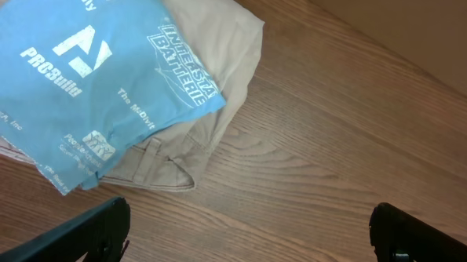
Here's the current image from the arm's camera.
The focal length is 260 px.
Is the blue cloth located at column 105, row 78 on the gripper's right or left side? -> Left
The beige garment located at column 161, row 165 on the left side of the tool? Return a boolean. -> True
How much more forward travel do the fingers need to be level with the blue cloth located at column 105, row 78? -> 18.3 centimetres
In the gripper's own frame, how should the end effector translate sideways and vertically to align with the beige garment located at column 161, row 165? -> 10.7 centimetres to the left, then 10.6 centimetres down
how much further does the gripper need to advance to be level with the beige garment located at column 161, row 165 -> 17.6 centimetres
